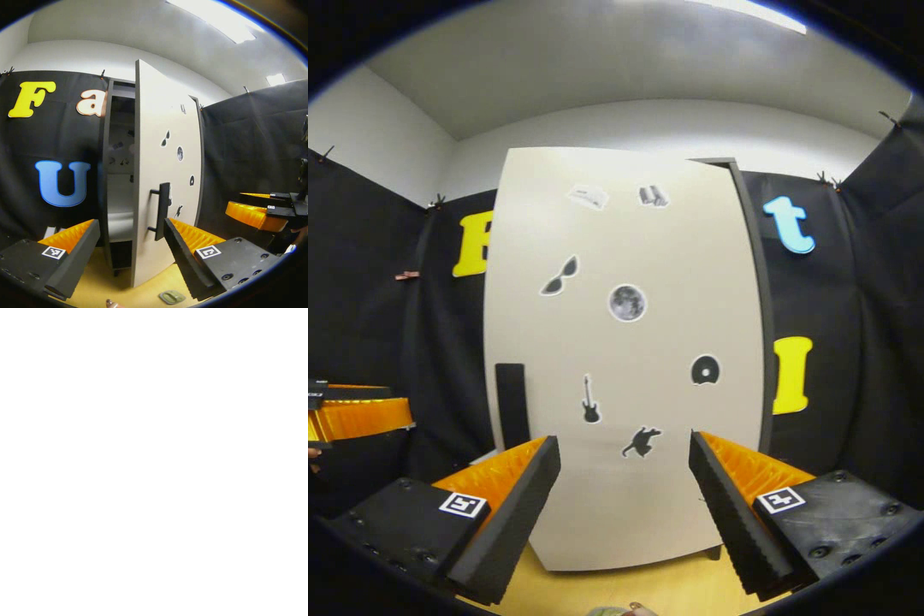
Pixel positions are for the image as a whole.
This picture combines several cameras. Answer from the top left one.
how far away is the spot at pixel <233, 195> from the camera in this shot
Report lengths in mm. 1044 mm.
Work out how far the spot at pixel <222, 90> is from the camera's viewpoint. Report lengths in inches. 90.8 in.
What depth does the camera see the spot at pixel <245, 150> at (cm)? 102.2 cm.
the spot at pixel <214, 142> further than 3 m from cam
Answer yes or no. No.
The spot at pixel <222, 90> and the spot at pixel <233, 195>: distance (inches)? 92.9 in.
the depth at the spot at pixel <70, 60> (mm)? 711 mm.
